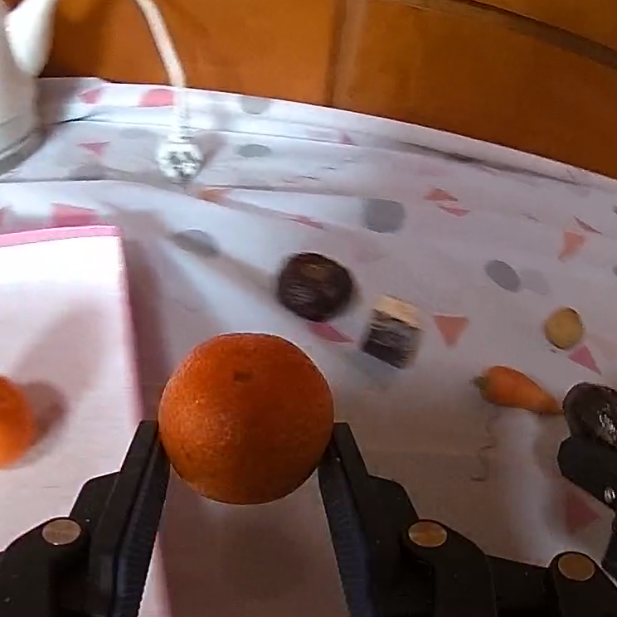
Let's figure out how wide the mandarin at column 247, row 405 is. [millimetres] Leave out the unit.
38

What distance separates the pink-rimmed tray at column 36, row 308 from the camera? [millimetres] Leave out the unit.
264

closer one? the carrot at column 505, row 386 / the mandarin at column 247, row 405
mandarin

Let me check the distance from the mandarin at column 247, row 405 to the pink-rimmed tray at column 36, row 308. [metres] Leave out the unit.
0.199

